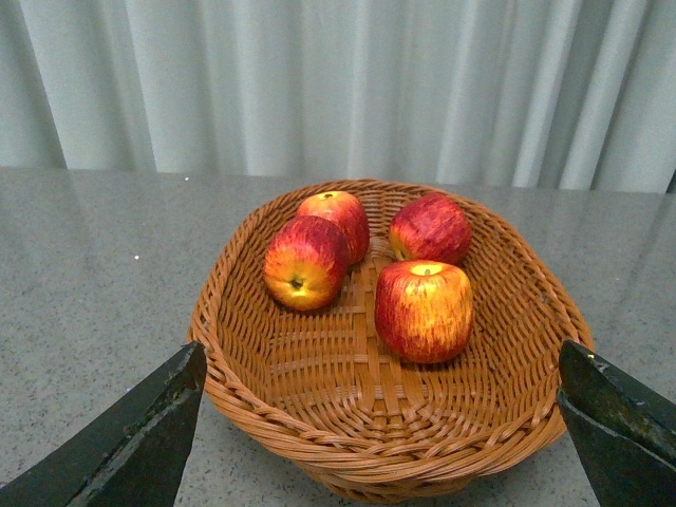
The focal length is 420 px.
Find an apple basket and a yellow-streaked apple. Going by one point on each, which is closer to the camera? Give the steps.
Apple basket: pixel (388, 430), depth ≈ 24.8 cm
Yellow-streaked apple: pixel (306, 256), depth ≈ 31.1 cm
Comparison: 24.8 < 31.1
Closer to the camera: apple basket
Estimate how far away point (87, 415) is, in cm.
26.6
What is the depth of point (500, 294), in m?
0.330
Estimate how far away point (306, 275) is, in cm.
31.6
